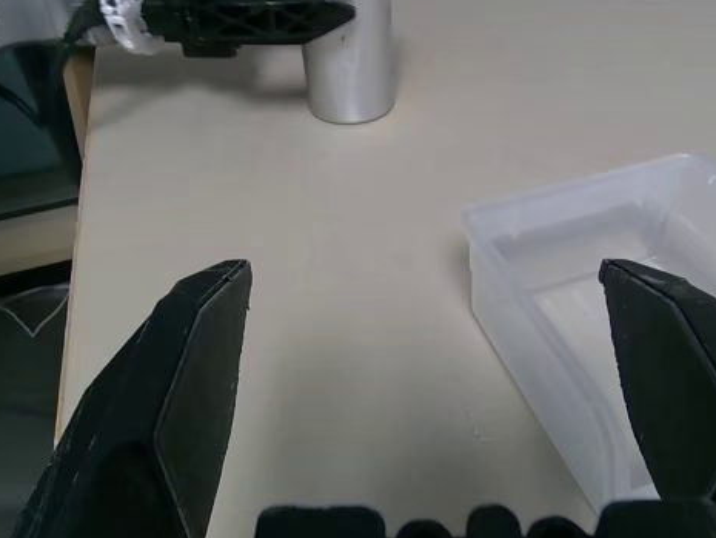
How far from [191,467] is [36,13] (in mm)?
319

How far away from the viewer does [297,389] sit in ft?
0.69

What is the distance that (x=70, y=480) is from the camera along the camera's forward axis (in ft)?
0.24

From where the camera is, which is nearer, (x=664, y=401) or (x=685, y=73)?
(x=664, y=401)

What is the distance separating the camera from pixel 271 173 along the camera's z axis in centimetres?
31.8

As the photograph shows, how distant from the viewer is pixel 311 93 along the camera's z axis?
0.36 metres

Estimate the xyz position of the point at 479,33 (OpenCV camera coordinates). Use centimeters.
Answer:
(9.4, -18.2, 45.8)

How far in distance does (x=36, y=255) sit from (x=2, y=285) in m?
0.12

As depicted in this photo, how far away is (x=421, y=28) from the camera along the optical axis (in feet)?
1.54

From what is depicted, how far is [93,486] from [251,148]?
28.4 cm

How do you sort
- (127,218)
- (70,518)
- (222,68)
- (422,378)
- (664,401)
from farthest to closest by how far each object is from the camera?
(222,68)
(127,218)
(422,378)
(664,401)
(70,518)

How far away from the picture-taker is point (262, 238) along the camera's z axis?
0.27 meters

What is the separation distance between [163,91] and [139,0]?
9.2 cm

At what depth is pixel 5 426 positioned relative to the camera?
1.452ft

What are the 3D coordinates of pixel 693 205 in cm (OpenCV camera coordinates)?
(14.2, -2.7, 25.0)

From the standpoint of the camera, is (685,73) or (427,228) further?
(685,73)

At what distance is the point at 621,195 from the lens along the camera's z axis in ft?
0.82

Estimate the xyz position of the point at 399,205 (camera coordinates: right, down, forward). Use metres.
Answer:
(0.020, -0.030, 0.288)

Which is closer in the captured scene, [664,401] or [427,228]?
[664,401]

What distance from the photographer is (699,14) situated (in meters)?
0.46

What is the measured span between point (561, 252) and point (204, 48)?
225 millimetres

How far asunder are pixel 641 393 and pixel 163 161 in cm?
28.7

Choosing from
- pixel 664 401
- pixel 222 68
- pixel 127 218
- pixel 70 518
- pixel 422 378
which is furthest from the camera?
pixel 222 68
